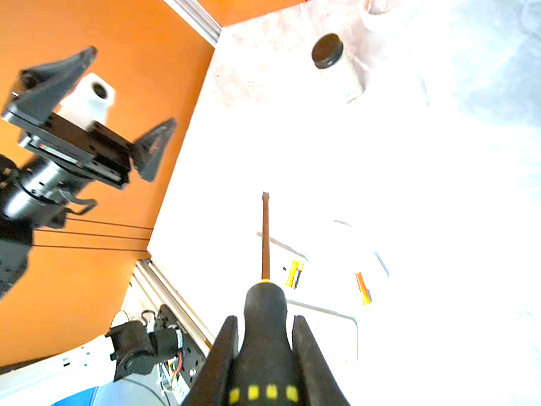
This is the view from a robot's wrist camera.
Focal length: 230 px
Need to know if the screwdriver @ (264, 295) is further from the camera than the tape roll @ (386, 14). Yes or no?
no
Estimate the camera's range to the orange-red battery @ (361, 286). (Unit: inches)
around 12.7 in
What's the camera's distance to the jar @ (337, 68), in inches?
around 12.8 in
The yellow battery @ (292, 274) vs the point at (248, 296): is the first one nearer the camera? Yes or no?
no
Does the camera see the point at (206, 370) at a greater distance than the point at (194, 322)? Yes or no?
no
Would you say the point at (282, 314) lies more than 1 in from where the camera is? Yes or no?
yes
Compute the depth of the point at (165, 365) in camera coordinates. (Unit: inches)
around 21.7 in
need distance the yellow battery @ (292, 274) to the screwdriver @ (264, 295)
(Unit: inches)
around 12.1 in
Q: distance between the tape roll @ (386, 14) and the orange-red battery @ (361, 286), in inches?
around 15.6 in
